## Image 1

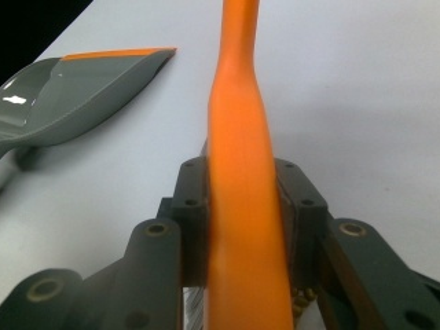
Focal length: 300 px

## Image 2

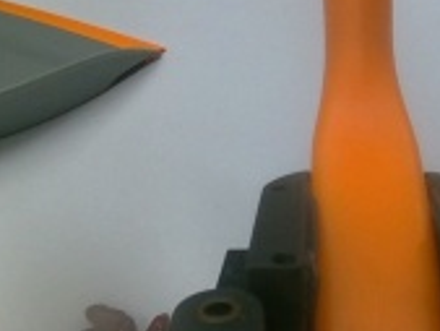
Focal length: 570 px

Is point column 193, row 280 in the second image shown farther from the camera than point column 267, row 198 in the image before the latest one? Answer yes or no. Yes.
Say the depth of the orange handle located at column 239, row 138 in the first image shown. 9.1 cm.
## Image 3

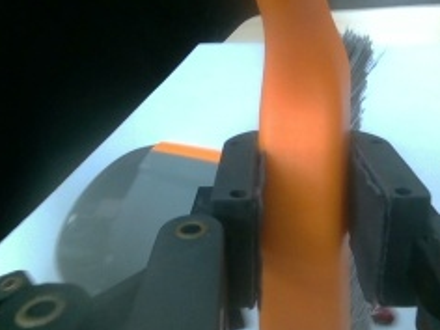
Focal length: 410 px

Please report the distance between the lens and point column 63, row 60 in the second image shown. 33.0 cm.
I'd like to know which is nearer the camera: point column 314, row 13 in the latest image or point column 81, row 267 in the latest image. Point column 314, row 13 in the latest image.
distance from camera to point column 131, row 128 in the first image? 23.3 cm.
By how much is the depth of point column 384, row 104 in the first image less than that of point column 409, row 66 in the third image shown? 15.7 cm.
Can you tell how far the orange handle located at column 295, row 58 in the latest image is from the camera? 8.7 cm.
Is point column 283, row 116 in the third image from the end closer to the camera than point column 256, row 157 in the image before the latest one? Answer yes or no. Yes.
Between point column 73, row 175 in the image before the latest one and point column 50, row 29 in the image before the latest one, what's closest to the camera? Point column 73, row 175 in the image before the latest one.
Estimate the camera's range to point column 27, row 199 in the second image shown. 25.4 cm.
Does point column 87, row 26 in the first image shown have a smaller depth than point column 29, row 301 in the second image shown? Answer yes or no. No.
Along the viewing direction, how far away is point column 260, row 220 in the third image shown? 7.9 cm.
